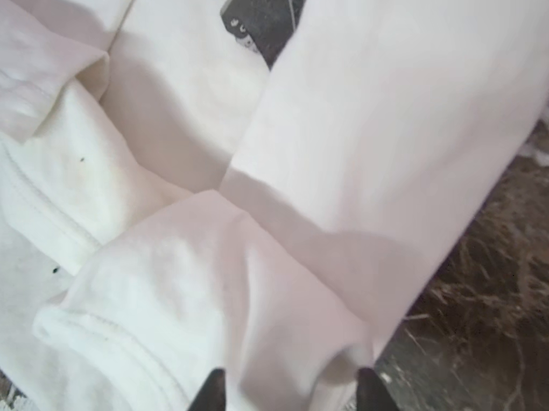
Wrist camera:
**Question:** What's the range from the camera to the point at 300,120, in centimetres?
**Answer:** I'd estimate 13.5 cm.

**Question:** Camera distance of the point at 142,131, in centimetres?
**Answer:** It's 17.2 cm away.

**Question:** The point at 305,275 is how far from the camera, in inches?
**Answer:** Depth: 4.7 in.

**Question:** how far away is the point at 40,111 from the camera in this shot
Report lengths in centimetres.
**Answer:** About 14.4 cm.

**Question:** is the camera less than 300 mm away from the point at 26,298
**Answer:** yes

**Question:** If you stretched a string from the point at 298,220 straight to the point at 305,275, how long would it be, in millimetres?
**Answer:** About 29 mm apart.

